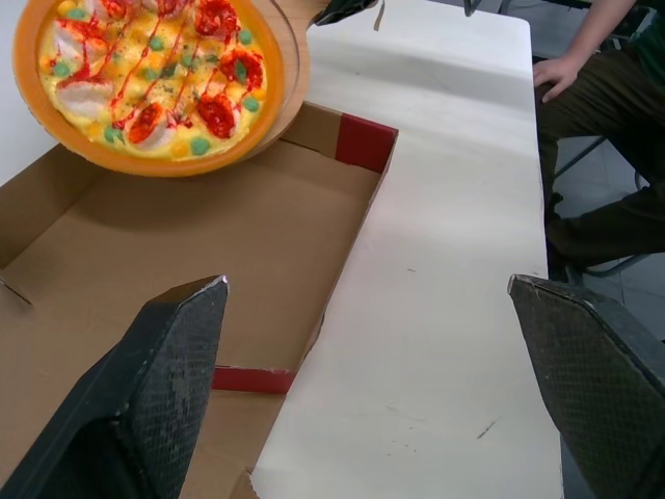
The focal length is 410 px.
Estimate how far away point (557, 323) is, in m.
0.08
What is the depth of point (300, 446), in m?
0.22
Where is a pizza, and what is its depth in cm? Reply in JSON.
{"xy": [158, 78], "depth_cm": 26.9}
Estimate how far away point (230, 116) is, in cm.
27.8
